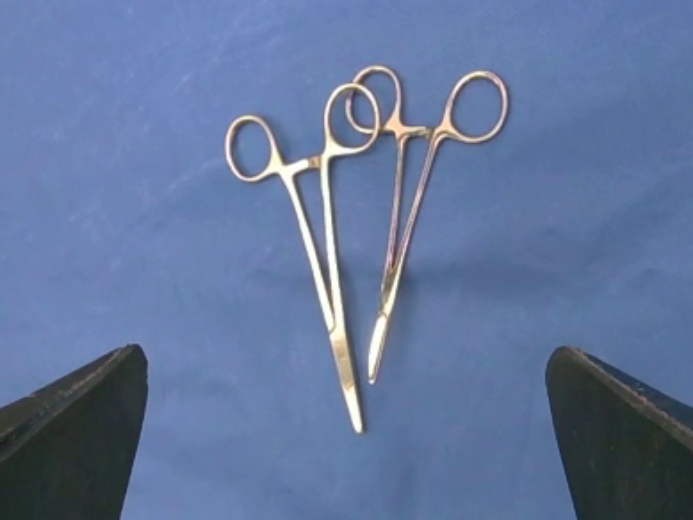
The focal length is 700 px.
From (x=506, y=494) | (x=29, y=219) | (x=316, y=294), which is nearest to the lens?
(x=506, y=494)

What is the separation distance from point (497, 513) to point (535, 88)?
163 mm

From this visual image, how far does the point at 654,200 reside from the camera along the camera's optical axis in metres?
0.25

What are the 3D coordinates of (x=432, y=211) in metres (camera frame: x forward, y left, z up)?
(0.276, -0.034, 0.019)

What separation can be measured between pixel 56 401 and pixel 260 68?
220mm

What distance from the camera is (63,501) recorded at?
0.349ft

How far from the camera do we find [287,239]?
29.6 cm

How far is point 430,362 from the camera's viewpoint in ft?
0.90

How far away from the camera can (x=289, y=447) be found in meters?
0.29

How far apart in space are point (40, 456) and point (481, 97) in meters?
0.22

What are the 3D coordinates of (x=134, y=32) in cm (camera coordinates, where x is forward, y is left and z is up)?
(32.4, 9.7, 10.4)

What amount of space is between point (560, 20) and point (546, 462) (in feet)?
0.54

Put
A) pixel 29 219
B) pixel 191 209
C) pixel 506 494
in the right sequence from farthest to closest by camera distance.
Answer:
1. pixel 29 219
2. pixel 191 209
3. pixel 506 494

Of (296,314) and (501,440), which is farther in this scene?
(296,314)

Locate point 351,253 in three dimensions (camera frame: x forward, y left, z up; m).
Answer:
(0.286, -0.002, 0.002)

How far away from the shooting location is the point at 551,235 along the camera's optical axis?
0.857ft

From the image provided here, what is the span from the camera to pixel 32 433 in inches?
3.82

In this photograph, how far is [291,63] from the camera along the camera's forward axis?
0.979 ft

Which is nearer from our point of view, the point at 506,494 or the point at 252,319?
the point at 506,494

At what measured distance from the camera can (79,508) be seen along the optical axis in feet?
0.37

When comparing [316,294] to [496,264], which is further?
[316,294]

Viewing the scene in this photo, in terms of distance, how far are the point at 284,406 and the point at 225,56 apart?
6.06 inches

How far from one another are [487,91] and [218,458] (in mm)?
190
